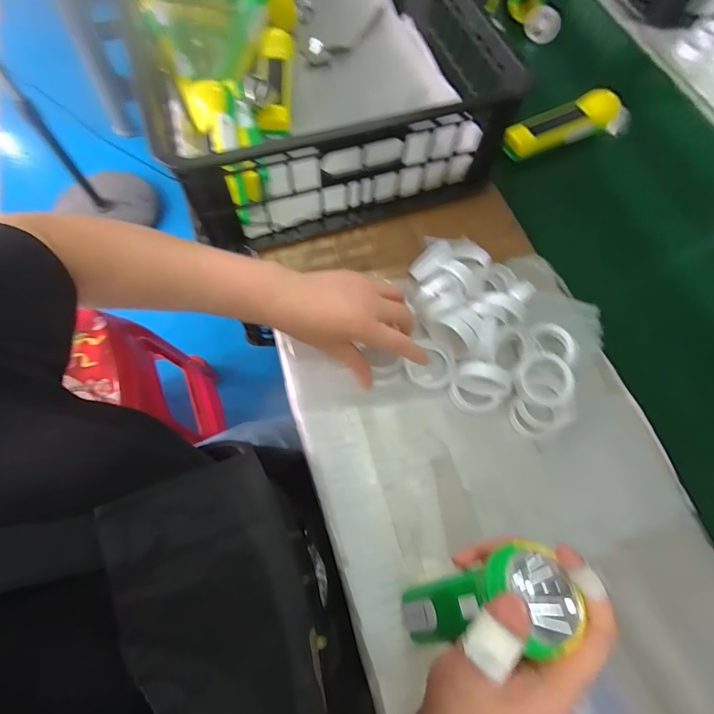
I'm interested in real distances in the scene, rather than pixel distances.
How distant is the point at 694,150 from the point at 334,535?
3.505 feet

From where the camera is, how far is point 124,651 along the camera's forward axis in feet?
0.52

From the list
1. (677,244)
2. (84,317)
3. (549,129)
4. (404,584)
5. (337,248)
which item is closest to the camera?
(404,584)

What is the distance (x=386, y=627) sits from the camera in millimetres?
328

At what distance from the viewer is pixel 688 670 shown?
0.32 meters

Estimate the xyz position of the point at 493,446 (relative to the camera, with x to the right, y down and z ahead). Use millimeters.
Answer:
(138, 91, 392)

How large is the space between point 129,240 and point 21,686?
285 mm

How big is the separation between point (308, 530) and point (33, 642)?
312mm

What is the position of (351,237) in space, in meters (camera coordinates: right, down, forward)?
(-0.007, -0.150, 0.484)

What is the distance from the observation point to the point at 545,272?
0.48 metres

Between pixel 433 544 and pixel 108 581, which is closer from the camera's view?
pixel 108 581

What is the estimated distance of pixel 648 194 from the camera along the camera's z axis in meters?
0.90

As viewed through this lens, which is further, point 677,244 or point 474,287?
point 677,244

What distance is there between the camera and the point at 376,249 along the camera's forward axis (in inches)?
19.14

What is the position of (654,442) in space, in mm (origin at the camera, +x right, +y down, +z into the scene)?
(307, 89, 399)

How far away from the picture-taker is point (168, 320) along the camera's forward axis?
1145 millimetres

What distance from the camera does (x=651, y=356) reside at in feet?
2.49

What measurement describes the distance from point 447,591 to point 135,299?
1.121 feet

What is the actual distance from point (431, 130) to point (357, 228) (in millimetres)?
135

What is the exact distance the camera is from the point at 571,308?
1.472 ft

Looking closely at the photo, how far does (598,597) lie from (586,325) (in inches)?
12.52

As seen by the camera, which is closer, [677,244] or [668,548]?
[668,548]

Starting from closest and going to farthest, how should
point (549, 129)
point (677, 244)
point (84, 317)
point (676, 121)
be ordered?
1. point (549, 129)
2. point (84, 317)
3. point (676, 121)
4. point (677, 244)
